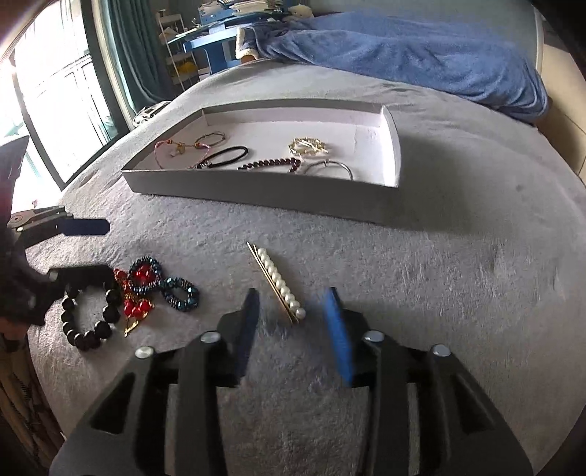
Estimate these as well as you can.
closer one (the tray at (x=256, y=192), the pearl clip at (x=279, y=284)) - The pearl clip.
closer to viewer the grey bed at (x=458, y=275) vs the point at (x=194, y=350) - The point at (x=194, y=350).
depth of the point at (x=130, y=153) - 0.327 meters.
z offset the point at (x=221, y=226) from the point at (x=175, y=357) - 0.111 meters.
farther item, the point at (x=174, y=78) vs the point at (x=289, y=184) - The point at (x=174, y=78).
the pearl clip at (x=279, y=284) → the grey bed at (x=458, y=275) length - 0.126 meters.
range to the point at (x=154, y=105) - 1.366 meters.
